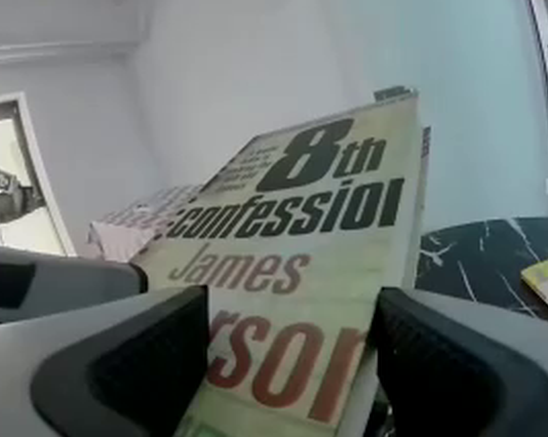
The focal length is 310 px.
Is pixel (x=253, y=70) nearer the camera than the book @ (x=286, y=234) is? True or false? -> false
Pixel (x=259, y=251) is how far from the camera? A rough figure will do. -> 14 centimeters
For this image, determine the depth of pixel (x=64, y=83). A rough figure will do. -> 206 centimeters
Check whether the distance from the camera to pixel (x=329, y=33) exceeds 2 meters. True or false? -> false
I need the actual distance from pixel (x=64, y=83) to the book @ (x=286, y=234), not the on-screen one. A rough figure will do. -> 275 centimeters
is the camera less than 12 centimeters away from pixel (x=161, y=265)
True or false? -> false
